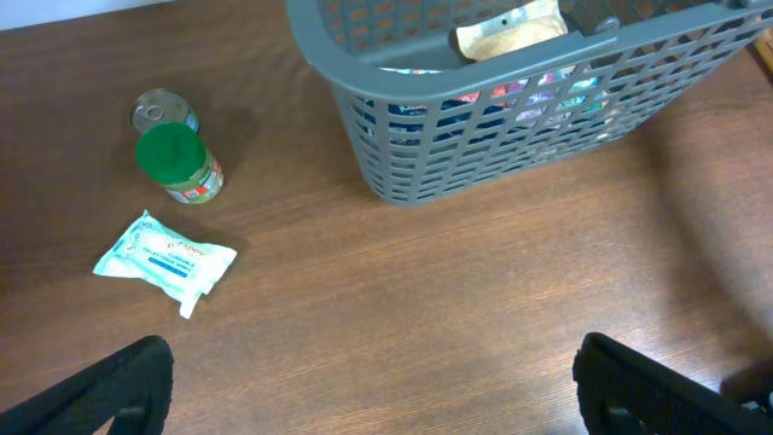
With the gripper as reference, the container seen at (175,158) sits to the left.
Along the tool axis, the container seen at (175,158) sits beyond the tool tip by 328 mm.
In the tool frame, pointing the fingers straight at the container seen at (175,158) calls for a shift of 225 mm to the left and 54 mm down.
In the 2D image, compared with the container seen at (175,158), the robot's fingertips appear lower.
